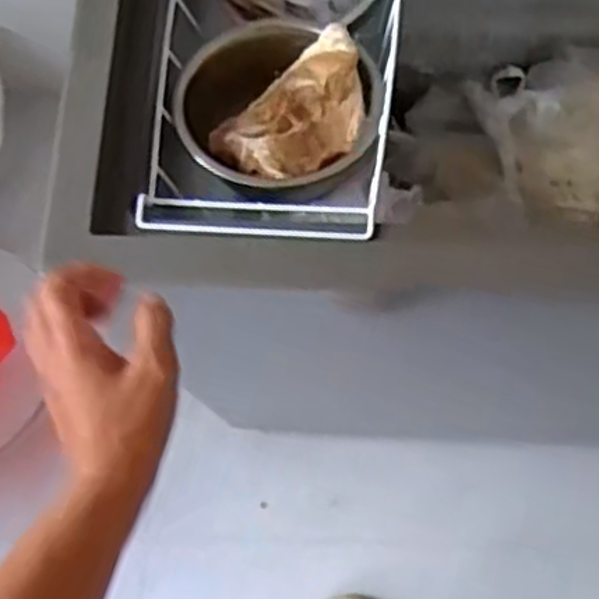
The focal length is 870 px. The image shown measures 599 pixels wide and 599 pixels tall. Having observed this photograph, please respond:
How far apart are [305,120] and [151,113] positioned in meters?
0.126

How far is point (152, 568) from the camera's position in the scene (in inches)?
52.49

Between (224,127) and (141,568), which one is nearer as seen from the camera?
(224,127)

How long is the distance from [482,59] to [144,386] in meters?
0.840

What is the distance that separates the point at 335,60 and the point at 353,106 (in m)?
0.041

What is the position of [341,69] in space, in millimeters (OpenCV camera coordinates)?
(35, -193, 720)

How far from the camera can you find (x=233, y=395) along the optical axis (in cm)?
132.2

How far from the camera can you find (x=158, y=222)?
0.675 metres

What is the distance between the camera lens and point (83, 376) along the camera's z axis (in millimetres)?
478

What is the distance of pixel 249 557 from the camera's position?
1355 mm

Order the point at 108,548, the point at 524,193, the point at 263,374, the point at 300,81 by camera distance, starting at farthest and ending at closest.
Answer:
the point at 263,374 → the point at 524,193 → the point at 300,81 → the point at 108,548

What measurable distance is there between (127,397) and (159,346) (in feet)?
0.118

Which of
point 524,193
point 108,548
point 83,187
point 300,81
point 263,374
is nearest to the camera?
point 108,548

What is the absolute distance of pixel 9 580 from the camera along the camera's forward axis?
42.0cm

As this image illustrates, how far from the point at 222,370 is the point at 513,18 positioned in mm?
641

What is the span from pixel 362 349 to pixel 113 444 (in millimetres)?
883

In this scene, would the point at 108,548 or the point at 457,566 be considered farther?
the point at 457,566

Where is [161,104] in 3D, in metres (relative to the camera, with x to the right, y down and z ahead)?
(-0.114, -0.162, 0.720)

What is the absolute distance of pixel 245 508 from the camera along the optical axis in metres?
1.354

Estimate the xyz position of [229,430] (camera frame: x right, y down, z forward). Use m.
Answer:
(-0.105, 0.199, 1.333)

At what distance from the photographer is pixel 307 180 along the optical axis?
2.331 ft

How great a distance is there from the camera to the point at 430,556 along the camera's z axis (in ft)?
4.397

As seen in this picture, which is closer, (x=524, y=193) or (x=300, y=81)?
(x=300, y=81)
